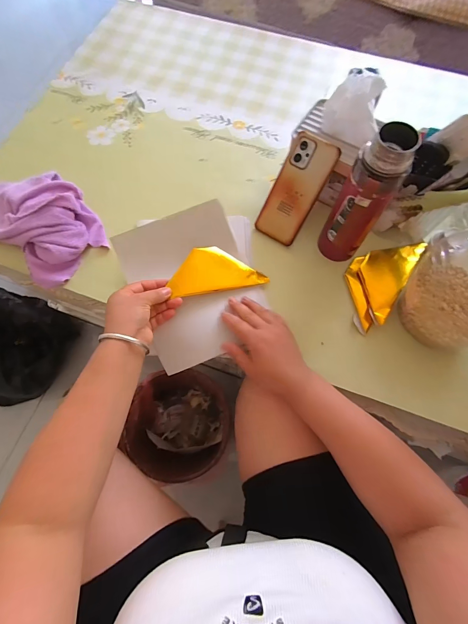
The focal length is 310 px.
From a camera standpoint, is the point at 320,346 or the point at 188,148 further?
the point at 188,148

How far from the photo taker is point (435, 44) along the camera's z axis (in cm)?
94.6

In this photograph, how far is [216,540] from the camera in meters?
0.415

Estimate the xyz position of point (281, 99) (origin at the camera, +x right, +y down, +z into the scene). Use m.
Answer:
(0.103, -0.456, 0.655)

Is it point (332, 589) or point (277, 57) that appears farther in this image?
point (277, 57)

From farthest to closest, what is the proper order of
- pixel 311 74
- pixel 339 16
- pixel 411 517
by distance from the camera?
1. pixel 339 16
2. pixel 311 74
3. pixel 411 517

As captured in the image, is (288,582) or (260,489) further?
(260,489)

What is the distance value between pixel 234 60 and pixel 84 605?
1001 mm

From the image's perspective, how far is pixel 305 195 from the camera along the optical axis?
1.617 feet

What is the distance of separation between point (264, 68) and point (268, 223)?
1.391 feet

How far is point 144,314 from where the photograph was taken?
407 millimetres

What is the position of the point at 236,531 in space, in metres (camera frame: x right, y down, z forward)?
(0.003, 0.305, 0.425)

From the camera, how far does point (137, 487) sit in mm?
462

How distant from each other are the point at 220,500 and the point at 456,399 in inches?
24.98

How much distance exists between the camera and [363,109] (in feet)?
1.450

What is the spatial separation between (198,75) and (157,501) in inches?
33.45

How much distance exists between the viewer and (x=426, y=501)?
1.024 ft

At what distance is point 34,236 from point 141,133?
0.307m

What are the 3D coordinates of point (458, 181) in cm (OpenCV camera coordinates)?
(32.9, -19.2, 44.9)

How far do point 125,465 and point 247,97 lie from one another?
2.479 feet

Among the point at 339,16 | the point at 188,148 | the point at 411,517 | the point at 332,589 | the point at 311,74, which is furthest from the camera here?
the point at 339,16

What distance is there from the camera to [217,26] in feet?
2.402

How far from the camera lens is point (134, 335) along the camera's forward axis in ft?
1.273
